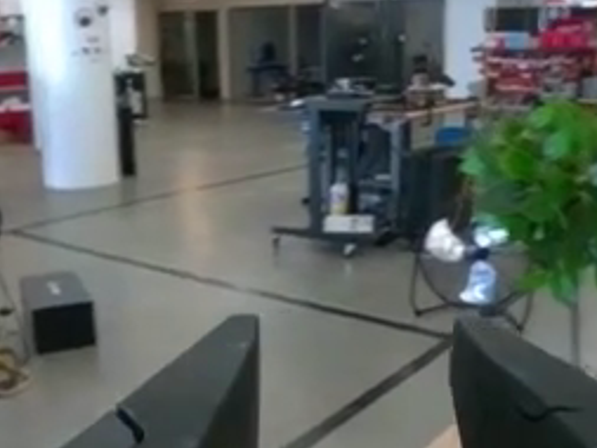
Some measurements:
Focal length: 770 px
What's the distance to the surface at (470, 333) from the camera position? Measure in centimeters. Tell me briefly.
The surface at (470, 333) sits about 10 cm away.
What's the distance to the surface at (449, 57) from the camera position? Measure in centimeters. Tell me briefly.
The surface at (449, 57) sits about 501 cm away.
What's the distance to the surface at (376, 376) from the camera position? Measure in centimeters. Tell me briefly.
The surface at (376, 376) sits about 278 cm away.
What's the distance to the surface at (248, 142) from the camera position? Measure in centimeters. Tell me briefly.
The surface at (248, 142) sits about 570 cm away.
